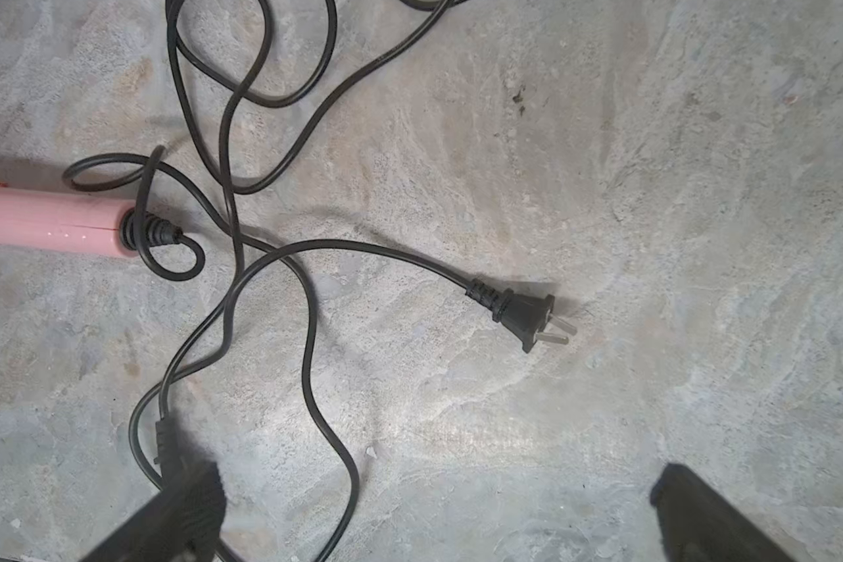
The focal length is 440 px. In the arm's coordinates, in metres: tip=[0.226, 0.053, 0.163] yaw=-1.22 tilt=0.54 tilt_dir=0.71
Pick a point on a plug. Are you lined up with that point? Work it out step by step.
Plug: pixel (529, 316)
Where the gripper would land: (495, 337)
Gap right in the picture ~ 0.018 m
Gap up in the picture ~ 0.015 m
Picture right, in the arm's axes = (cos(yaw), sin(yaw)) = (cos(-1.22), sin(-1.22)) = (0.344, -0.939)
Picture up, in the arm's axes = (-sin(yaw), cos(yaw)) = (0.939, 0.344)
Move = gap right * picture right + gap up * picture up = 0.018 * (0.344, -0.939) + 0.015 * (0.939, 0.344) = (0.020, -0.012) m
New position = tip + move = (0.226, 0.053) + (0.020, -0.012) = (0.246, 0.041) m
Length of the move = sqrt(0.020**2 + (-0.012)**2) = 0.023 m
Lined up (within 0.02 m)? 0.023 >= 0.02, so no
